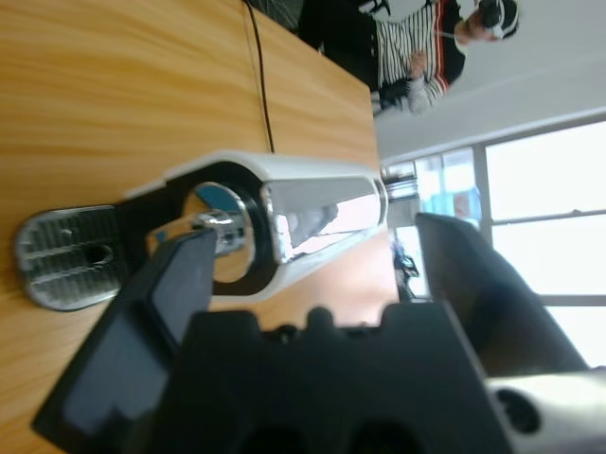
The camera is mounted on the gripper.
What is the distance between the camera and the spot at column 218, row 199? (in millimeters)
180
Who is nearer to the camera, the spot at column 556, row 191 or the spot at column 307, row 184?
spot at column 307, row 184
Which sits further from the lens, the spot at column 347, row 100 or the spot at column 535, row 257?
spot at column 535, row 257
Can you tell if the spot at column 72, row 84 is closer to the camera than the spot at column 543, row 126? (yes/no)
Yes
